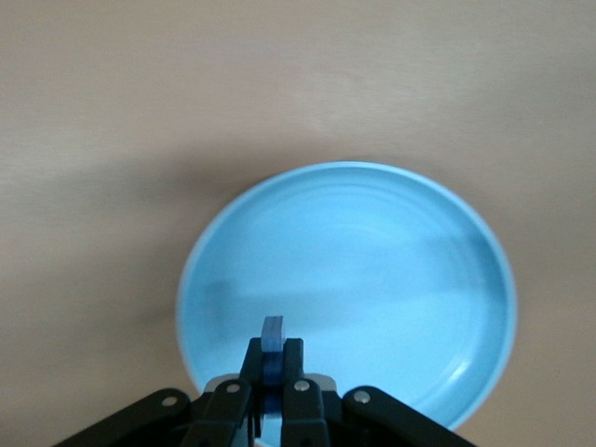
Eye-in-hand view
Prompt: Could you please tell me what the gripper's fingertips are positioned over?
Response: A round, light blue plate

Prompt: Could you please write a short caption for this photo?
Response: Black gripper holding a thin blue piece over a light blue plate

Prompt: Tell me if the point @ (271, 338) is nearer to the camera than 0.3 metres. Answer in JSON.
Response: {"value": true}

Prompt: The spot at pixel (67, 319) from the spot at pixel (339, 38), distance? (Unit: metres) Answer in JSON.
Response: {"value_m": 0.249}

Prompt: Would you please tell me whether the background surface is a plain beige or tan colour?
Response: Yes, it is

